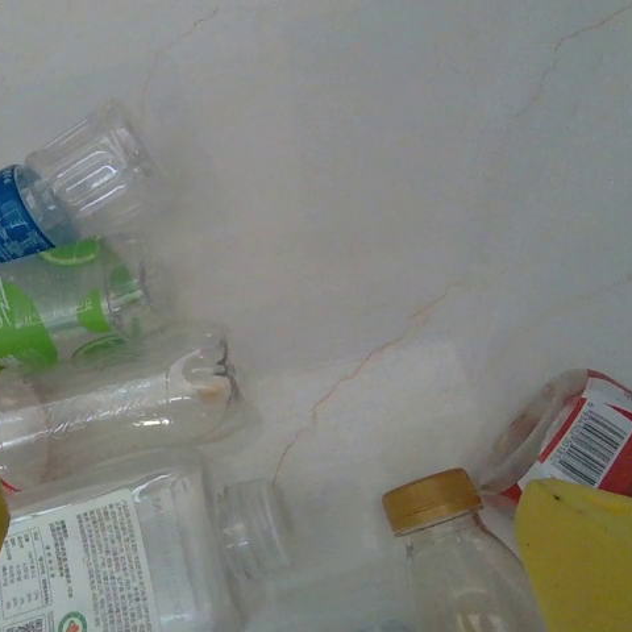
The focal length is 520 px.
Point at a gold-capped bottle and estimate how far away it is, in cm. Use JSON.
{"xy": [452, 552], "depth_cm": 21.5}
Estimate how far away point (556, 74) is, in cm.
32.3
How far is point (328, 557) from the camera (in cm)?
25.2
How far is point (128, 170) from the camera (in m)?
0.28
